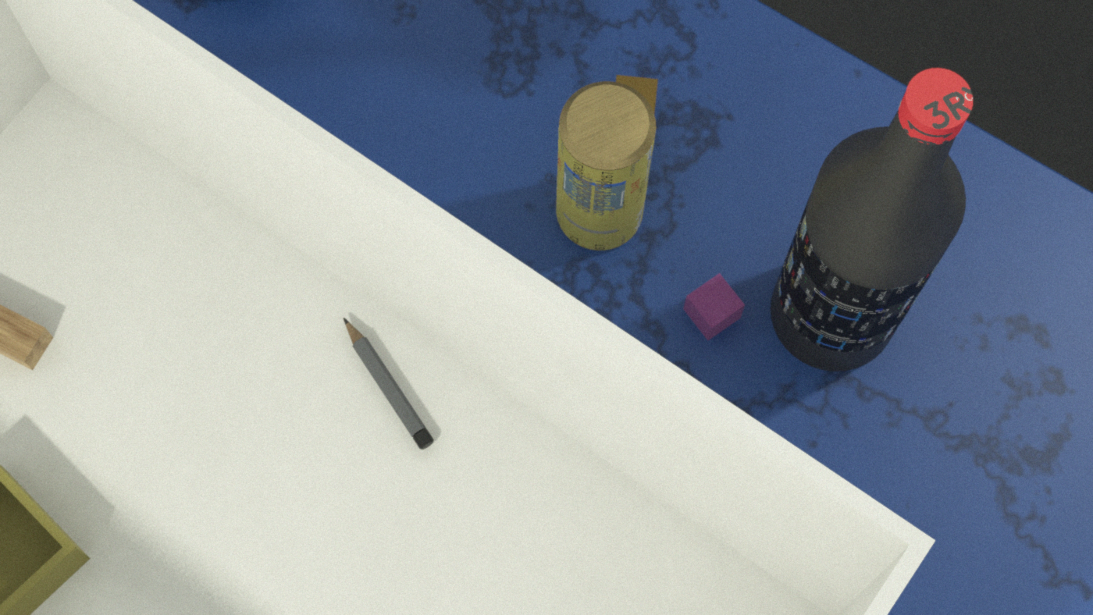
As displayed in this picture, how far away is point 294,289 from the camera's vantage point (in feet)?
3.582

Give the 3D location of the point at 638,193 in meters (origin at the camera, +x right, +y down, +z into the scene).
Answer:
(0.052, -0.065, 1.036)

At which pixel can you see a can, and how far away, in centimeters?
(603, 164), 97.9 centimeters

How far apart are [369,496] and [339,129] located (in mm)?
236

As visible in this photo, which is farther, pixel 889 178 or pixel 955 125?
pixel 889 178

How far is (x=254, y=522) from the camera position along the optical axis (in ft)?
3.434

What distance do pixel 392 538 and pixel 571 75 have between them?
314 millimetres

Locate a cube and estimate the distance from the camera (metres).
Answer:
(713, 307), 1.067 metres

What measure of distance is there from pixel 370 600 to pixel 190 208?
267 mm

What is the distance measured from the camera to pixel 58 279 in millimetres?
1093

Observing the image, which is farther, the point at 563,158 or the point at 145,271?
the point at 145,271

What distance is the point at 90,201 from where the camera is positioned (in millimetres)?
1109

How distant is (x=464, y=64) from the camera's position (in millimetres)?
1144

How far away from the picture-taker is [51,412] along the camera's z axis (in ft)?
3.499

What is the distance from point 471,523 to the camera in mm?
1047

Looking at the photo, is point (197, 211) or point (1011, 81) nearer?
point (197, 211)

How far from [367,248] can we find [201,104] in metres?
0.119

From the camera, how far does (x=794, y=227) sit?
1.110 meters

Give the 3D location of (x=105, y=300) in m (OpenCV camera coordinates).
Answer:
(-0.265, -0.004, 1.089)
